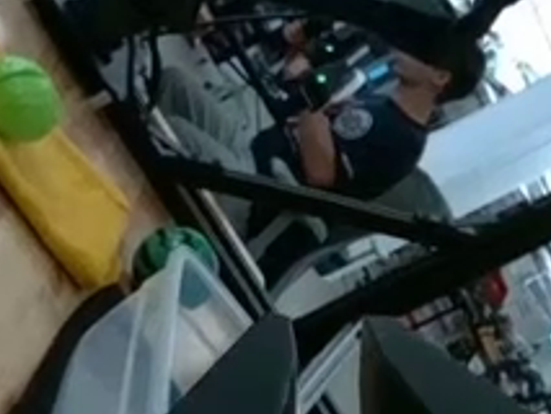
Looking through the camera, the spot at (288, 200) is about 32.5 in away.
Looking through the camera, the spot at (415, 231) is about 32.8 in away.
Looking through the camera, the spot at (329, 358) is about 33.7 in away.
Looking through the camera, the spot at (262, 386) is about 3.3 in away.
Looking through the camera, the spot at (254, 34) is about 28.7 in away.
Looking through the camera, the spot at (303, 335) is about 34.5 in away.
